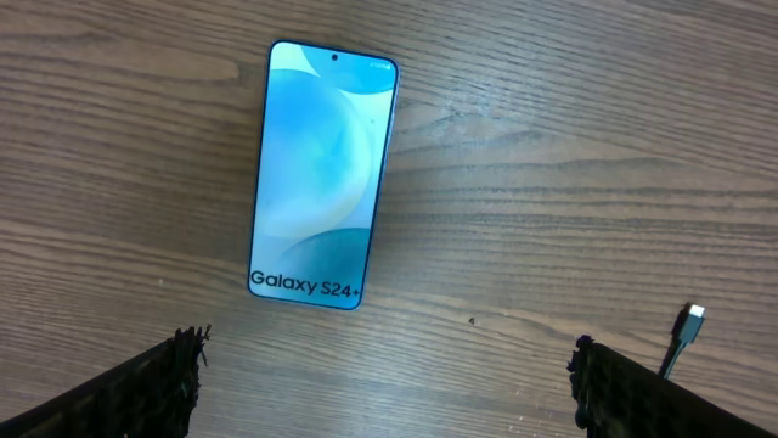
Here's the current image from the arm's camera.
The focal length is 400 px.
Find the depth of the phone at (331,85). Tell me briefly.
Seen from the camera, the phone at (331,85) lies at a depth of 9 inches.
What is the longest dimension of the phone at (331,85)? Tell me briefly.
Along its longest axis, the phone at (331,85) measures 6 inches.
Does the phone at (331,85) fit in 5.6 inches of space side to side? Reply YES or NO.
YES
